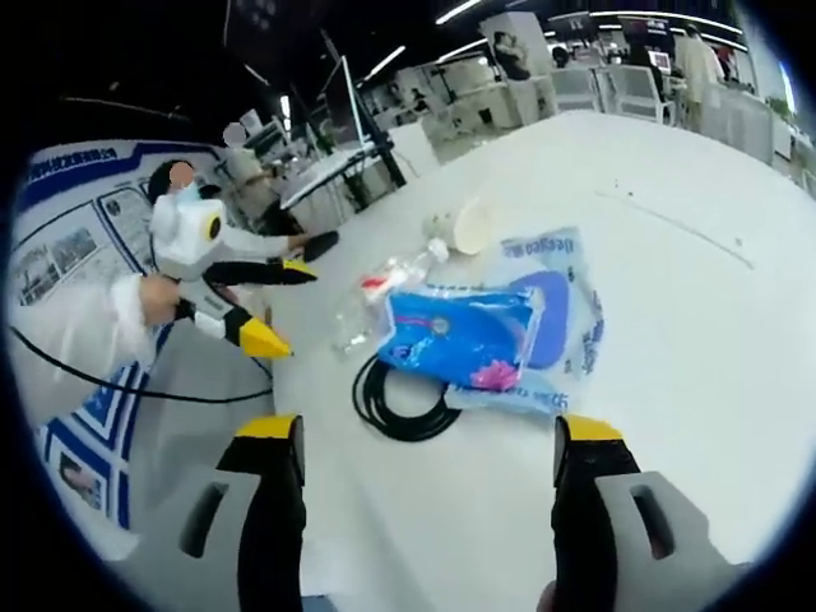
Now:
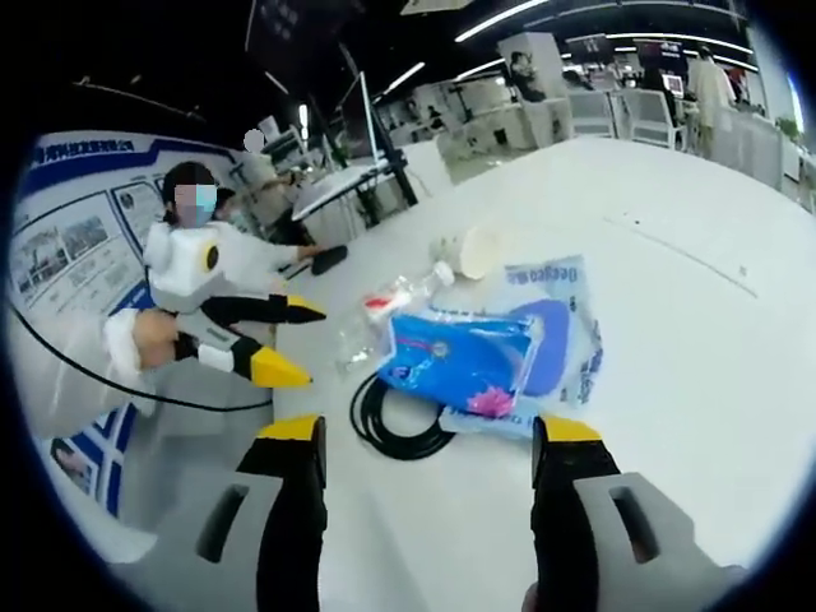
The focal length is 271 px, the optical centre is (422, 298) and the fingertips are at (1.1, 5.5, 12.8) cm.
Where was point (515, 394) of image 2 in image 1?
[519, 366]
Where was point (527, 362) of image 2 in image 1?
[529, 334]
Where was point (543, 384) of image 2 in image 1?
[547, 356]
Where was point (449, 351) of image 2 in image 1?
[449, 327]
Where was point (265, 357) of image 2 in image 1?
[254, 329]
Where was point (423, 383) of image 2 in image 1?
[425, 361]
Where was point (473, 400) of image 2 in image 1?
[478, 375]
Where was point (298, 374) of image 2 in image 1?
[281, 348]
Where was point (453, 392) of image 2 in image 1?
[456, 368]
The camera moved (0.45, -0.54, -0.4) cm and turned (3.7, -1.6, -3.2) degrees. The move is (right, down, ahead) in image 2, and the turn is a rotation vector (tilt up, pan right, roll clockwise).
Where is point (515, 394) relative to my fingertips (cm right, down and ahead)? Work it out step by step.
In image 1: (519, 366)
Lens distortion: too large to triangulate
Estimated depth: about 18.3 cm
Right of the camera: about 6.9 cm
Down from the camera: about 7.0 cm
Offset = (right, down, depth) - fingertips = (6.9, 7.0, 18.3) - (1.1, 5.5, 12.8) = (5.8, 1.5, 5.5) cm
Would closing now pinch that exact spot? no
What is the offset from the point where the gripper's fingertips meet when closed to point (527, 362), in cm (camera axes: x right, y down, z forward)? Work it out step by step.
In image 1: (529, 334)
Lens distortion: too large to triangulate
Estimated depth: about 18.4 cm
Right of the camera: about 7.7 cm
Down from the camera: about 4.7 cm
Offset = (right, down, depth) - fingertips = (7.7, 4.7, 18.4) - (1.1, 5.5, 12.8) = (6.6, -0.8, 5.6) cm
Would closing now pinch that exact spot? no
